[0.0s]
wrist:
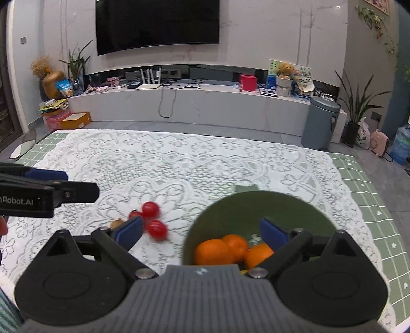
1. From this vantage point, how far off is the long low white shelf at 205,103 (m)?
About 1.478 m.
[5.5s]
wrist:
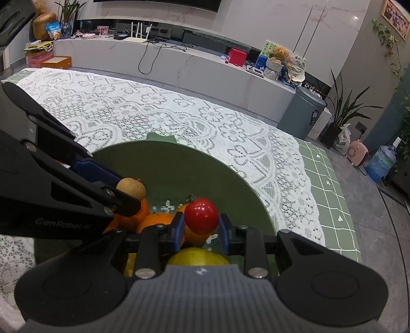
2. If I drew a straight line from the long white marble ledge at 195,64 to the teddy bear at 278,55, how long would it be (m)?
About 0.687 m.
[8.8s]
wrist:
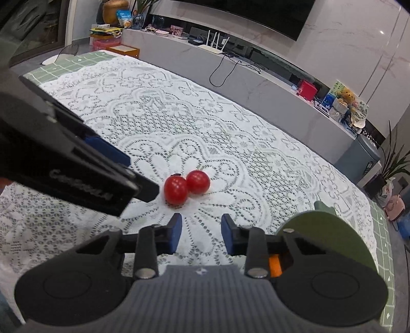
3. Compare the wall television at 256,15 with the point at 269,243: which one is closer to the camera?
The point at 269,243.
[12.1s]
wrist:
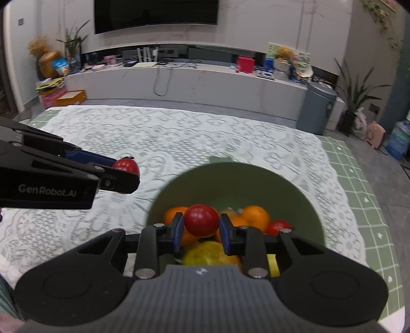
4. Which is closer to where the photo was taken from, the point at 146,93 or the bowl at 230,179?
The bowl at 230,179.
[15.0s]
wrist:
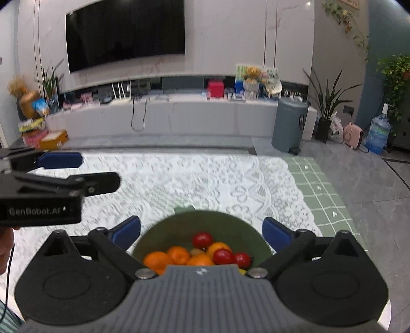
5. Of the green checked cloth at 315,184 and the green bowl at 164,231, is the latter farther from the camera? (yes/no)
No.
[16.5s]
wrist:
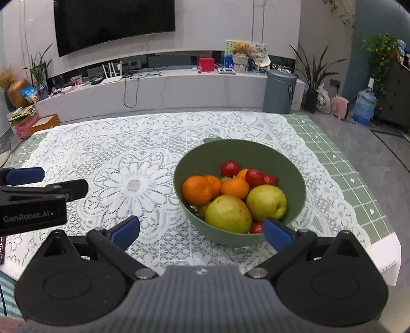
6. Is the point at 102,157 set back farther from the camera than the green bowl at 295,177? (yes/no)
Yes.
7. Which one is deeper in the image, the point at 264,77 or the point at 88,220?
The point at 264,77.
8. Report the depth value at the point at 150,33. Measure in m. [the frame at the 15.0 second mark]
About 1.249 m.
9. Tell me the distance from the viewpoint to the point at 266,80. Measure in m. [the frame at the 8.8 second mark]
About 1.253 m.
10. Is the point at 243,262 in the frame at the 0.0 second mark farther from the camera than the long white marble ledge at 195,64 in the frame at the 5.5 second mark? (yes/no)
No.
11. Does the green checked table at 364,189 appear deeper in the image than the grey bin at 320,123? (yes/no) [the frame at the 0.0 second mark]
No.
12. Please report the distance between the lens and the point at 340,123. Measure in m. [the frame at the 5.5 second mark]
About 1.389 m.
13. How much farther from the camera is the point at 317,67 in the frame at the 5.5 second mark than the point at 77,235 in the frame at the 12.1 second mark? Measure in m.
1.041 m.
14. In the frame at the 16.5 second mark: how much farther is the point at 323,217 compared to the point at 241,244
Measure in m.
About 0.075 m.
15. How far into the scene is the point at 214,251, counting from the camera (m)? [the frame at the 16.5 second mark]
About 0.267 m.
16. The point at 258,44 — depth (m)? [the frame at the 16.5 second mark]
About 1.437 m.
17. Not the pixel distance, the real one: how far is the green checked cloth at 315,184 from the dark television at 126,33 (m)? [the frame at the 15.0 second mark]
About 1.748 m.
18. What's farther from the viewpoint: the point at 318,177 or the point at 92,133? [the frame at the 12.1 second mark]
The point at 92,133.
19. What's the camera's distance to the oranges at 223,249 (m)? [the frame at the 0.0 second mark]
About 0.199 m.
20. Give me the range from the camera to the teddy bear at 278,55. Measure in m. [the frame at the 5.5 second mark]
About 1.260 m.
